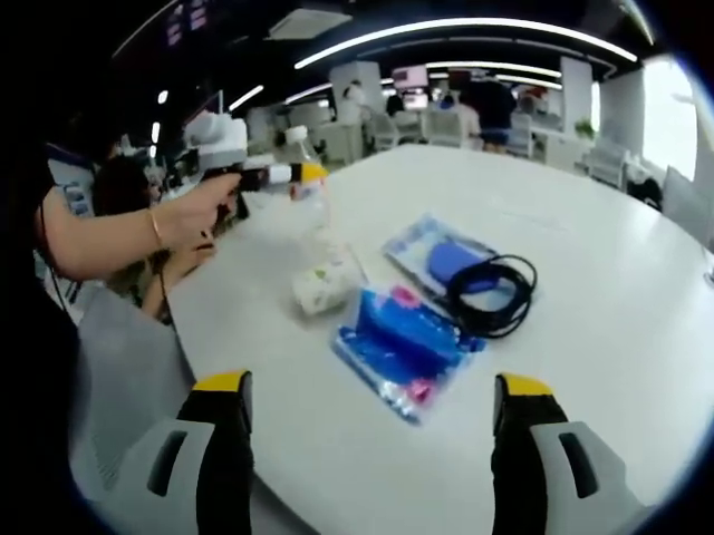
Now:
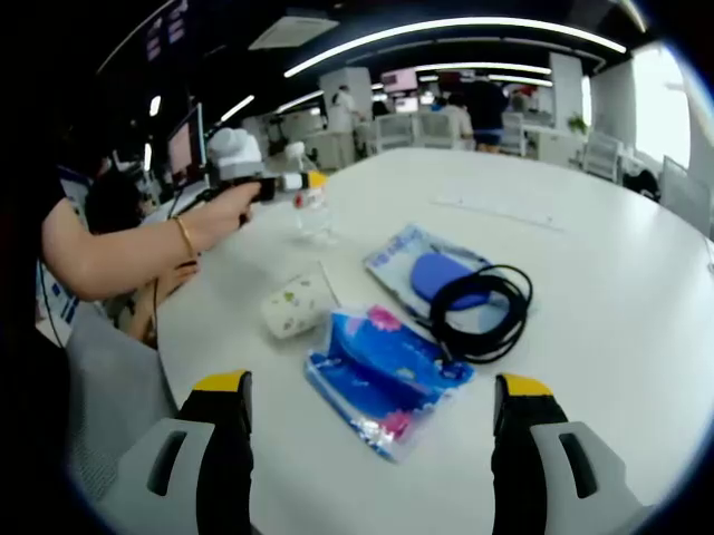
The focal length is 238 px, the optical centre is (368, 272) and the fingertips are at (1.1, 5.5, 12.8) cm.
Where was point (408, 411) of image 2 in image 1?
[431, 378]
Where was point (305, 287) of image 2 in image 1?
[336, 266]
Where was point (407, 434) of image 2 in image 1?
[429, 398]
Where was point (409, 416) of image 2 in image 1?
[432, 381]
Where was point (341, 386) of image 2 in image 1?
[367, 356]
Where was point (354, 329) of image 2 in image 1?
[379, 305]
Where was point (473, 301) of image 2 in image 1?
[484, 286]
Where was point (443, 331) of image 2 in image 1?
[460, 308]
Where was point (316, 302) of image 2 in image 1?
[346, 280]
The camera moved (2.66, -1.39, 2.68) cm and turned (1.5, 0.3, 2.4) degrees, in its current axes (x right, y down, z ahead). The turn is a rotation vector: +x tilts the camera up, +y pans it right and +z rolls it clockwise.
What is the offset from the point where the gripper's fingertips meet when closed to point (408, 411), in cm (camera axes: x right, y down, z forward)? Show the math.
In image 1: (431, 378)
Lens distortion: too large to triangulate
Depth by eye ≈ 16.5 cm
Right of the camera ≈ 3.2 cm
Down from the camera ≈ 11.2 cm
From the fingertips = (right, down, depth) − fingertips = (3.2, 11.2, 16.5) − (1.1, 5.5, 12.8) = (2.1, 5.7, 3.7) cm
Would closing now pinch that exact spot? no
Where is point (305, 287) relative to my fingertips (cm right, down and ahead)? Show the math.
In image 1: (336, 266)
Lens distortion: small
Without the rotation = (336, 266) rotated by (-1.5, -0.3, -2.4) degrees = (335, 274)
Parallax in x = 335 − 305 = 30 px
Pixels from centre = 335 − 368 = -33 px
Depth = (focal length × move right − pixels from centre × move ahead) ÷ parallax = (238 × 2.66 − (-33) × 2.68) ÷ 30 = (633.08 − (-88.44)) ÷ 30 = 721.52 ÷ 30 = 24.1 cm
Right of the camera ≈ -6.5 cm
Down from the camera ≈ 1.6 cm
From the fingertips = (right, down, depth) − fingertips = (-6.5, 1.6, 24.1) − (1.1, 5.5, 12.8) = (-7.6, -3.9, 11.3) cm
Would closing now pinch that exact spot? no
